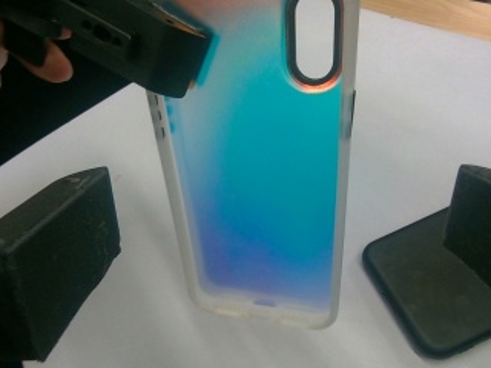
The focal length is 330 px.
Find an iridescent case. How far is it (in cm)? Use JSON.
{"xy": [253, 132], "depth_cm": 12.3}
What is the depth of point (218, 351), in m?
0.216
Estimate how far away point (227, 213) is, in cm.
14.3
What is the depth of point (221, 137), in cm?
12.7
